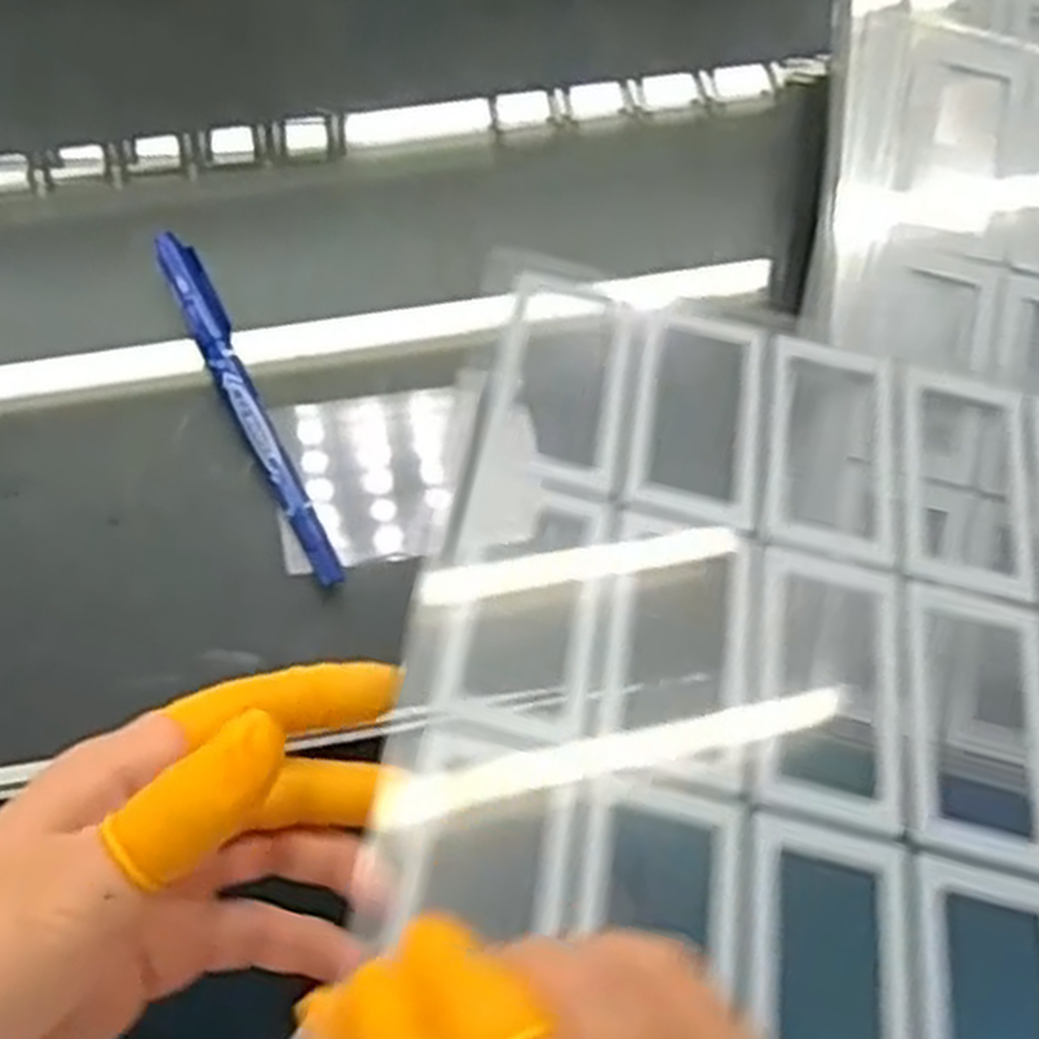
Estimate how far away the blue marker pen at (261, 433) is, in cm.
42.7
